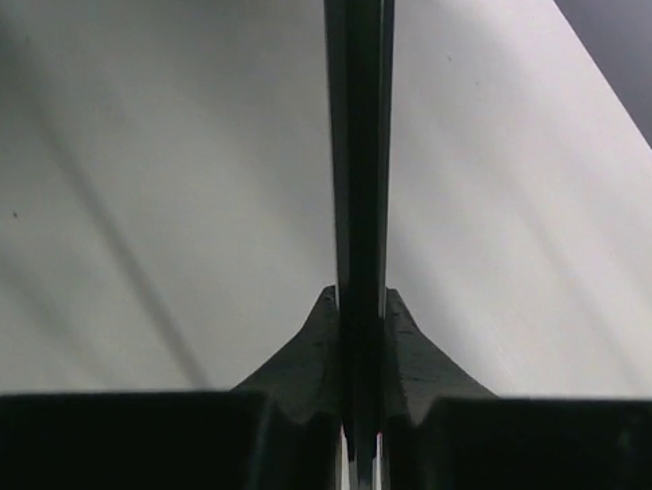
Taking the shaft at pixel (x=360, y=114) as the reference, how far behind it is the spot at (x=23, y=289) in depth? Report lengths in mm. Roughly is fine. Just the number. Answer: 144
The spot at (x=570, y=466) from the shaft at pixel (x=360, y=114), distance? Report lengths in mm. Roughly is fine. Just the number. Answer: 61
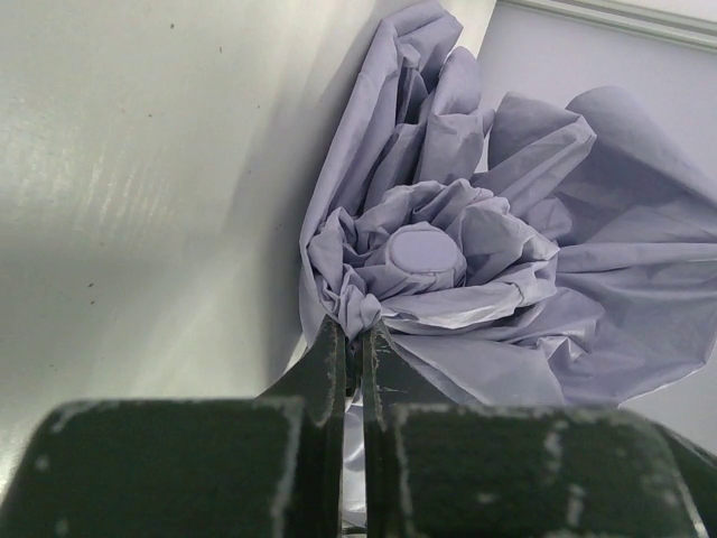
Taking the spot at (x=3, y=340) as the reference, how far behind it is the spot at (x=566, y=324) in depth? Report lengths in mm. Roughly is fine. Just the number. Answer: 126
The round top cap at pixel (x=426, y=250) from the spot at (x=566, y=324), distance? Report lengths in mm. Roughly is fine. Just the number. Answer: 79
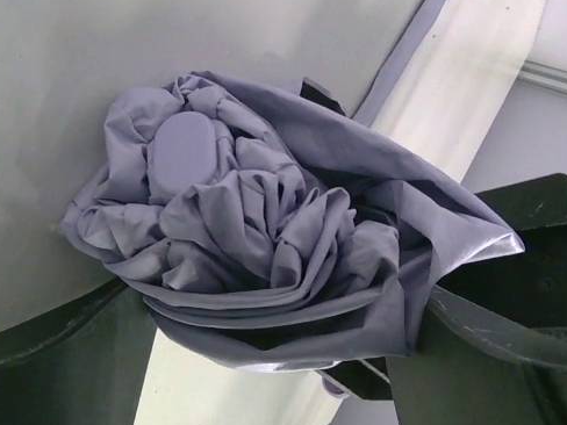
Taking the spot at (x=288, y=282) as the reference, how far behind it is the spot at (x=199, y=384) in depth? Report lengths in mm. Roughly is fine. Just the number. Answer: 125
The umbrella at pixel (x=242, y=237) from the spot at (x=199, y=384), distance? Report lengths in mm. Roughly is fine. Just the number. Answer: 154
